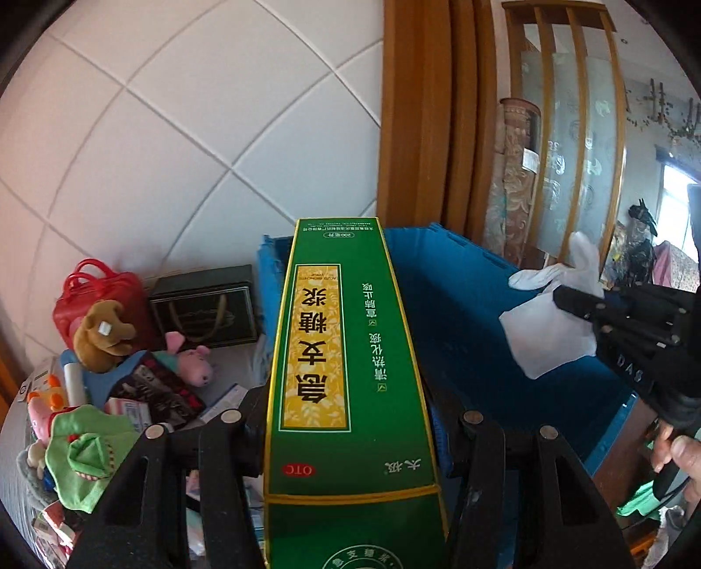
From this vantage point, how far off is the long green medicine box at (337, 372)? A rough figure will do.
9 cm

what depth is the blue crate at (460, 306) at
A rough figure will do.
53 cm

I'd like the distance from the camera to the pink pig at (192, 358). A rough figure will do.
50 cm

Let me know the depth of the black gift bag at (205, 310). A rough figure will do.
57 cm

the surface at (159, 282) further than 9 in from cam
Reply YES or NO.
YES

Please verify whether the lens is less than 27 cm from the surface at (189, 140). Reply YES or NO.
NO

